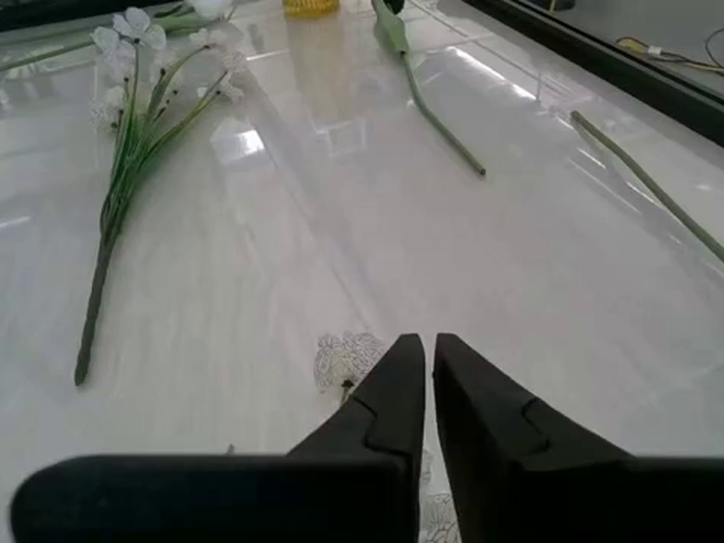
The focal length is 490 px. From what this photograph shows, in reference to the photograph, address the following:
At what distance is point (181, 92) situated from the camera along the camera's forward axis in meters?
0.381

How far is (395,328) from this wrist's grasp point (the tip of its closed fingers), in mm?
112

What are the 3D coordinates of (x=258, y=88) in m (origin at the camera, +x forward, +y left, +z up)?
(0.413, 0.086, 0.154)

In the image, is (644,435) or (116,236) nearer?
(644,435)

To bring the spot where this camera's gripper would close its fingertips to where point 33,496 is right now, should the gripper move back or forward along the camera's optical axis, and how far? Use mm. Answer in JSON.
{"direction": "back", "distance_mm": 72}

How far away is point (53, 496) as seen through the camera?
1.40 inches

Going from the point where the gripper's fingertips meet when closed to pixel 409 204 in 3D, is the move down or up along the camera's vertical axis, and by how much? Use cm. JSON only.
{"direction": "up", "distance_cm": 5.8}

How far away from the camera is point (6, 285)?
26.3 centimetres

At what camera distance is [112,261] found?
26.9cm

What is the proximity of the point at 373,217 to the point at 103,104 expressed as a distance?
9.72 inches

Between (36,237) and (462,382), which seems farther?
(36,237)

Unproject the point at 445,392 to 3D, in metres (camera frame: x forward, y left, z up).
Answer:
(0.087, -0.015, -0.022)

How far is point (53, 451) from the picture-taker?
0.629 ft

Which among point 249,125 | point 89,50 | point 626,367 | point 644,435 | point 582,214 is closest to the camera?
point 644,435

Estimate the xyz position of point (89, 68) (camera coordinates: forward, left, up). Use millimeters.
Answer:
(476, 260, 194)

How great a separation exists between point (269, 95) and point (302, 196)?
0.147m

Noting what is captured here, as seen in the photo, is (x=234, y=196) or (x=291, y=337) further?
(x=234, y=196)

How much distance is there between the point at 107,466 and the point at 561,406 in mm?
182

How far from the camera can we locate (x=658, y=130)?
32.0 cm

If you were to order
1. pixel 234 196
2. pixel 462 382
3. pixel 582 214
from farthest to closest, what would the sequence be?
pixel 234 196 → pixel 582 214 → pixel 462 382

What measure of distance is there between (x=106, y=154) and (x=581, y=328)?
333 millimetres

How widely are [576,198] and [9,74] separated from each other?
0.528 m

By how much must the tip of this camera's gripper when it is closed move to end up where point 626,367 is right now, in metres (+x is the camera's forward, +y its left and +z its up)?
(0.086, -0.093, -0.020)

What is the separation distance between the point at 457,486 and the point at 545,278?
0.173m

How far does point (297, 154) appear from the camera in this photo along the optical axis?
332mm

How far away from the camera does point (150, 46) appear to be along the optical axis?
36.3 centimetres

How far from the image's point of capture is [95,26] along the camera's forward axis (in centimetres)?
56.9
